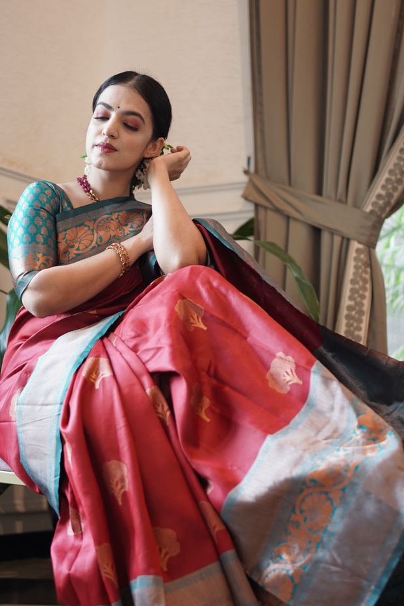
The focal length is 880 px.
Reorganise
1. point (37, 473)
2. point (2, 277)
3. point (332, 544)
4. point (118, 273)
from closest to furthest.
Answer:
1. point (332, 544)
2. point (37, 473)
3. point (118, 273)
4. point (2, 277)

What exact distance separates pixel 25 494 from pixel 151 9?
205 centimetres

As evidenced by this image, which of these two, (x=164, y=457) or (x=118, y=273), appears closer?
(x=164, y=457)

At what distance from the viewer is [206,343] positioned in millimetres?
1550

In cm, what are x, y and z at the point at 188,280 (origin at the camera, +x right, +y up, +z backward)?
(-3, 4, -164)

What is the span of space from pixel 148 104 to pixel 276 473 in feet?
3.44

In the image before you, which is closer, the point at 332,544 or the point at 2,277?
the point at 332,544

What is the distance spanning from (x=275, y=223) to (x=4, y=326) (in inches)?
41.7

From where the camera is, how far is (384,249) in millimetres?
3316

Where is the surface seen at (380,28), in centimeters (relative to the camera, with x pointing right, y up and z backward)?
(63, 96, -311)

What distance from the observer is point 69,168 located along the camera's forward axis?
3.60 meters

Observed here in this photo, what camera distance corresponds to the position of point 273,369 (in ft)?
4.92

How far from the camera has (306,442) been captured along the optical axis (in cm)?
137

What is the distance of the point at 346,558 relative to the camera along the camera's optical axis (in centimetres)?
127

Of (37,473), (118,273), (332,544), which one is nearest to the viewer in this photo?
(332,544)

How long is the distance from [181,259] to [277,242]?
56.3 inches

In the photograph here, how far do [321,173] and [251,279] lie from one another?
1538mm

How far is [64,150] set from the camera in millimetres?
3576

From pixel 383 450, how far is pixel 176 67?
2621 mm

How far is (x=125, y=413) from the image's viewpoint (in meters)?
1.49

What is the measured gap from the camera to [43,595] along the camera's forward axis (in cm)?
254

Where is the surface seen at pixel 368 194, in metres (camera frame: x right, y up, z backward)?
(0.58, 0.38, -3.09)

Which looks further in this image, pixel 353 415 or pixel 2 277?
pixel 2 277
